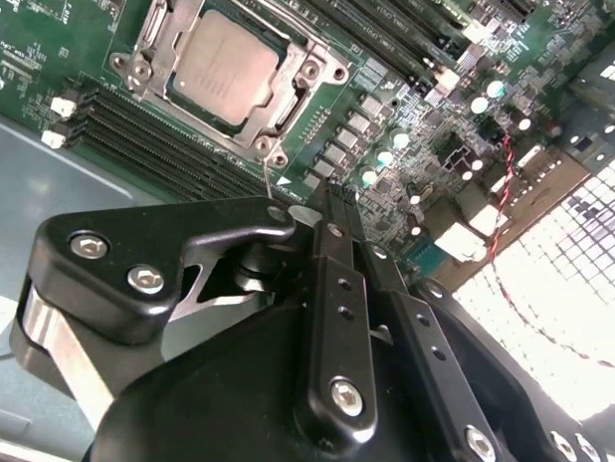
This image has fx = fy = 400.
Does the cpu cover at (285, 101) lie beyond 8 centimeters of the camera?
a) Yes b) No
a)

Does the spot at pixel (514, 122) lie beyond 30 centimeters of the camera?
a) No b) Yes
a)

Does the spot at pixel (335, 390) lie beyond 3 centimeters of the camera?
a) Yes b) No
a)

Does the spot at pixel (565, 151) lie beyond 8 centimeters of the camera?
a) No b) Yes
b)

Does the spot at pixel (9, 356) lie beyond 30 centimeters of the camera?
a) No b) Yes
a)

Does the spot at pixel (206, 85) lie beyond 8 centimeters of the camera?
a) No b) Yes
b)

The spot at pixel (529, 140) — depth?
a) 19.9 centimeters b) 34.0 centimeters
a)

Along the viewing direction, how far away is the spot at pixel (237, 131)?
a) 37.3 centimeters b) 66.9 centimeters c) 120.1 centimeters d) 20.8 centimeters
d)

